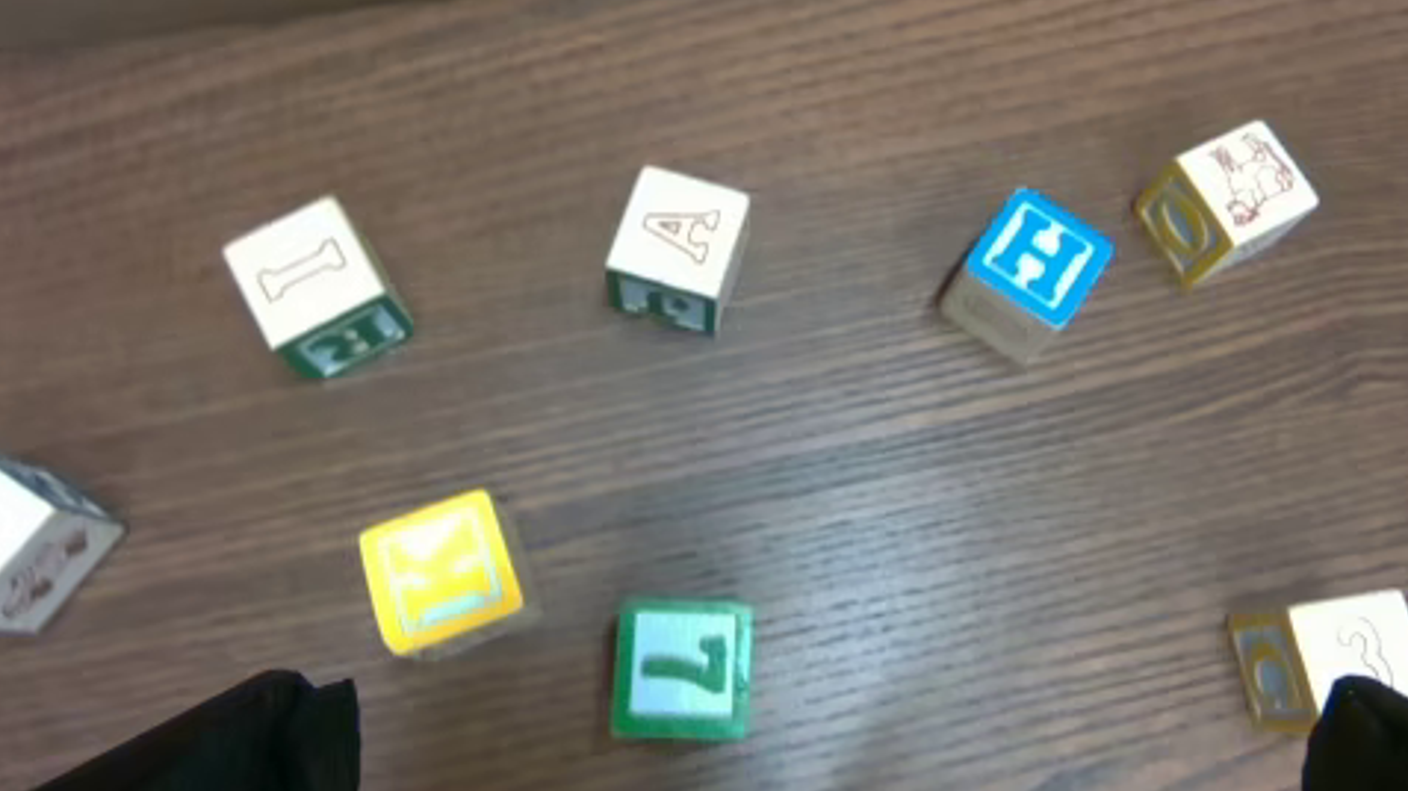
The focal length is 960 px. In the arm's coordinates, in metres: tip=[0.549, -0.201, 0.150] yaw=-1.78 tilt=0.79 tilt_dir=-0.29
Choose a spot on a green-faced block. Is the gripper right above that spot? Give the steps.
Green-faced block: pixel (683, 653)
Spot straight below the gripper: (737, 725)
Offset right in the image ≈ -0.012 m
Offset up in the image ≈ 0.015 m
Image right, in the arm's axes = (cos(yaw), sin(yaw)) = (cos(-1.78), sin(-1.78)) = (-0.208, -0.978)
Image up, in the arm's axes = (-sin(yaw), cos(yaw)) = (0.978, -0.208)
Move = offset right · image right + offset up · image up = -0.012 · (-0.208, -0.978) + 0.015 · (0.978, -0.208) = (0.017, 0.009) m
Target = tip + move = (0.549, -0.201) + (0.017, 0.009) = (0.566, -0.192) m
Length of the move = √(0.017² + 0.009²) = 0.019 m
Lined up (within 0.02 m)? 0.019 < 0.02, so yes
